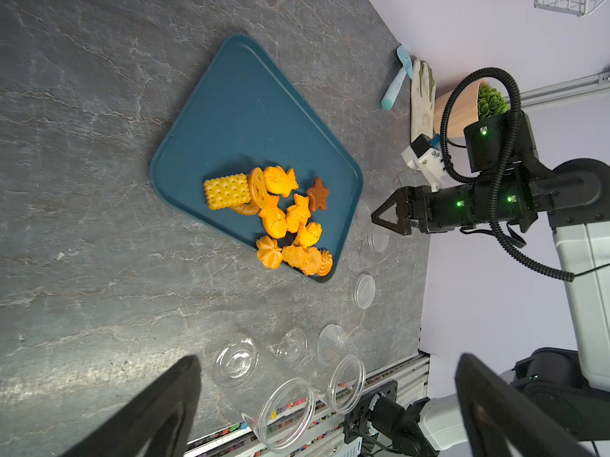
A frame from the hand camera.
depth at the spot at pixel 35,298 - 221 mm
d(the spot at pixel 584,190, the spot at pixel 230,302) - 392 mm
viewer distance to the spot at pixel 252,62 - 329 mm
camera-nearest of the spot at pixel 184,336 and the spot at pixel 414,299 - the spot at pixel 184,336
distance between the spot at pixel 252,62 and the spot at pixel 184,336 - 320 mm
